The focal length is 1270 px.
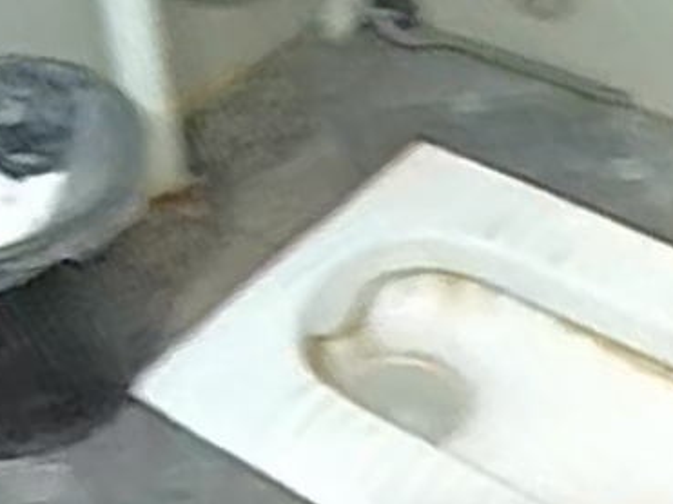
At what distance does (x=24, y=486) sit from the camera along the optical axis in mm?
1039

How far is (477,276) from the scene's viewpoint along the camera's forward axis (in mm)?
1218

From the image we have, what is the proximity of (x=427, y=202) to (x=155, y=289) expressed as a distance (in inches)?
10.75

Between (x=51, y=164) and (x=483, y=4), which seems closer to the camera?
(x=51, y=164)

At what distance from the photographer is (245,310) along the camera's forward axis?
1.158m

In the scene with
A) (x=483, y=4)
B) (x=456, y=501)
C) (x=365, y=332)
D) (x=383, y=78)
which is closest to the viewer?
(x=456, y=501)

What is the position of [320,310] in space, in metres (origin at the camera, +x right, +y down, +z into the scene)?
(-0.014, 0.056, 1.232)

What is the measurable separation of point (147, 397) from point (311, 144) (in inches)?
13.94

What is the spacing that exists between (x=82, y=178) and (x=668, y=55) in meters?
0.665

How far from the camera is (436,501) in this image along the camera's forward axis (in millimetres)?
984

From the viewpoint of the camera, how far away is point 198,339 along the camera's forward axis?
1137 millimetres

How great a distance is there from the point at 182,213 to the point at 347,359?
22.2 centimetres

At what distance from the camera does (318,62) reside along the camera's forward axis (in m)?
1.519

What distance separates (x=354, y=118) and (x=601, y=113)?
265 mm

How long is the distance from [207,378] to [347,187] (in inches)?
11.52

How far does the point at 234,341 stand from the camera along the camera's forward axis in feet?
3.706

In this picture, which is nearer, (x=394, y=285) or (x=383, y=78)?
(x=394, y=285)

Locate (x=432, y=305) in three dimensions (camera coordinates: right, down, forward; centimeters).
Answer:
(9.3, 5.1, 122.4)

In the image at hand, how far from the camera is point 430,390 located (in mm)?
1193

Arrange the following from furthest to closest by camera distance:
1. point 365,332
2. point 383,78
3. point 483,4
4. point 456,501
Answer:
point 383,78
point 483,4
point 365,332
point 456,501

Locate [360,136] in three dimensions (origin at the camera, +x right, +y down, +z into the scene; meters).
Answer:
(0.025, -0.121, 1.331)

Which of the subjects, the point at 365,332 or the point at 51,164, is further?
the point at 365,332

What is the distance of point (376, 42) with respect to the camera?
1.493 metres
